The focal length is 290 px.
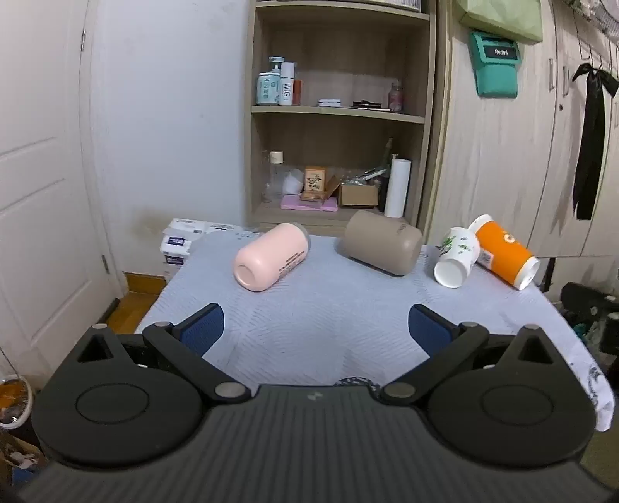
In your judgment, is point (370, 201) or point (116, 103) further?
point (116, 103)

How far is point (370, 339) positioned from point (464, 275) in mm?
181

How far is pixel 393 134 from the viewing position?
950 millimetres

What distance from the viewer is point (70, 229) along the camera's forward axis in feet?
3.106

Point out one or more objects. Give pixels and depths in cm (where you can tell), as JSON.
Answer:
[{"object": "pale blue cloth", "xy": [329, 309], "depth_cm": 34.1}, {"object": "orange cup", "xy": [505, 254], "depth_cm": 39.5}, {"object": "white door", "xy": [39, 193]}, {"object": "pink cup", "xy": [270, 257], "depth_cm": 35.2}, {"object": "white leaf-print cup", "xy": [457, 255], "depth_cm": 37.5}, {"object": "taupe cup", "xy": [381, 241], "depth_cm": 40.1}]

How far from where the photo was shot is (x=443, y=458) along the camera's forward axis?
0.037 metres

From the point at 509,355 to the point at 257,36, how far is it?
2.759 feet

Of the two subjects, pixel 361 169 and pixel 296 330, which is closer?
pixel 296 330

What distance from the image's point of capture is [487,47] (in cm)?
48.3

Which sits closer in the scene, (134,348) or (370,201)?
(134,348)

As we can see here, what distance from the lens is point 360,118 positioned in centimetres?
93.9

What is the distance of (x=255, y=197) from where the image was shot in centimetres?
84.5

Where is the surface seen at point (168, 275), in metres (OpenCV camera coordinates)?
(-0.555, 0.139, 0.998)

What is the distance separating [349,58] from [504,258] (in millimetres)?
821

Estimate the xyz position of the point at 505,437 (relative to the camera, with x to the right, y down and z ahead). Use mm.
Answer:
(38, 40, 37)

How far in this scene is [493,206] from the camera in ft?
2.310

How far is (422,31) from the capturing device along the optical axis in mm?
614

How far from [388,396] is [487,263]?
462mm
